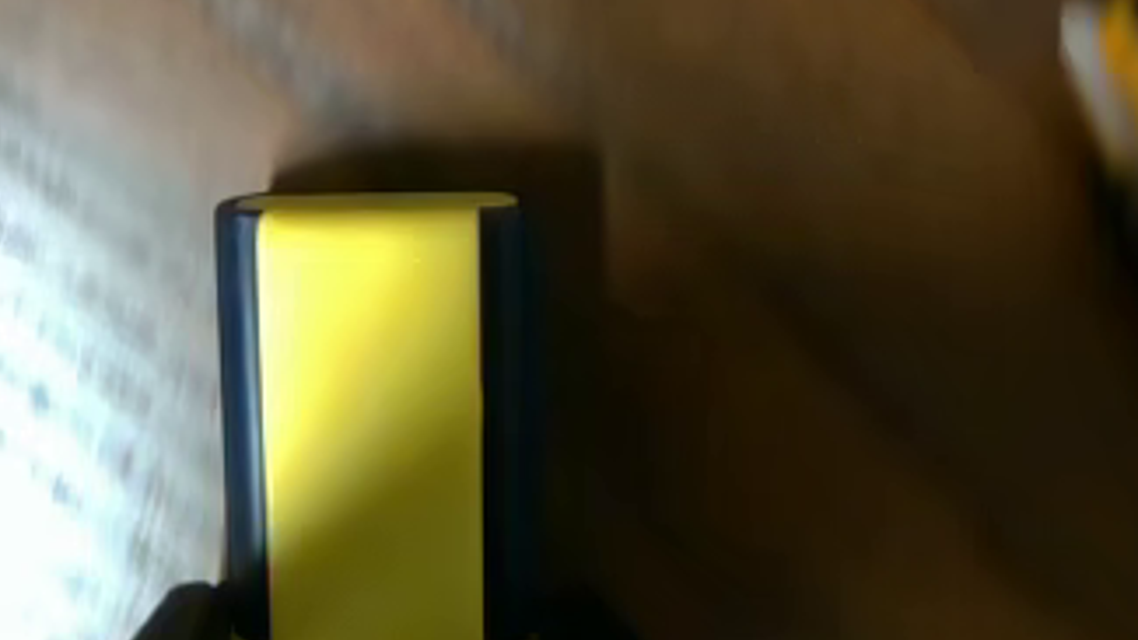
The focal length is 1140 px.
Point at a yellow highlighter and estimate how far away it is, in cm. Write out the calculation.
Location: (369, 278)
Edges: (228, 543), (532, 537)
Apparent span = √((532 - 228)² + (543 - 537)²) = 304 px
True span ≈ 2.1 cm
Distance from the camera = focal length × true span / apparent span = 1140 × 2.1 / 304 = 7.9 cm
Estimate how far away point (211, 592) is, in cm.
8.7
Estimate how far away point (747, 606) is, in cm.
9.7
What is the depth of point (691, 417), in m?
0.094
